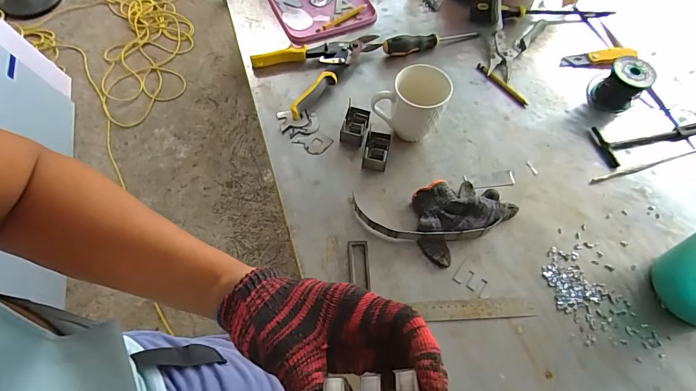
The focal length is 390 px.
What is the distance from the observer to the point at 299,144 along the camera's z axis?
2.082 ft

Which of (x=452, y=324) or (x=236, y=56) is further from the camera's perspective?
(x=236, y=56)

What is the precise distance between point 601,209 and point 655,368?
8.93 inches

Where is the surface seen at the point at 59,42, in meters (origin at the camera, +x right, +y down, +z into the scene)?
(-1.252, -0.668, 1.679)

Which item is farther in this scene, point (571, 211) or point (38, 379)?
point (571, 211)

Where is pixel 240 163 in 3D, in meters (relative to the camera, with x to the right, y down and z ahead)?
(-0.411, -0.123, 1.475)

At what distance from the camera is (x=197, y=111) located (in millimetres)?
1587

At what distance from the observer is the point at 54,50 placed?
1.654 meters

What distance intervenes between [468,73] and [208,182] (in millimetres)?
1053

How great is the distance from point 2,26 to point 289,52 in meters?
1.323

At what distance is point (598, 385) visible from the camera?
0.487m

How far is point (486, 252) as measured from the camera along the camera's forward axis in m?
0.560

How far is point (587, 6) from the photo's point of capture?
799 mm

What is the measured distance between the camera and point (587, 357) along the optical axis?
0.503 m

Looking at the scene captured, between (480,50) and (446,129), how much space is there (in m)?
0.207

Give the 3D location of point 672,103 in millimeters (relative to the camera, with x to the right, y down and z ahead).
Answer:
(591, -167, 705)

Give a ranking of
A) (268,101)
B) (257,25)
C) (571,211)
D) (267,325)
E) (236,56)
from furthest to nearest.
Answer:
(236,56) → (257,25) → (268,101) → (571,211) → (267,325)

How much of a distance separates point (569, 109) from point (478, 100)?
17.1 centimetres

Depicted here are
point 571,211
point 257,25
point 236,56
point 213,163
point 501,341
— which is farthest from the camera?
point 236,56

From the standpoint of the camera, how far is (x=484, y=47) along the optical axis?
748 mm

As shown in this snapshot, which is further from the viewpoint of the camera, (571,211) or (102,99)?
(102,99)

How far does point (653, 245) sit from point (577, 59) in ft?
1.246

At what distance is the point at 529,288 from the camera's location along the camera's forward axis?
1.760 feet
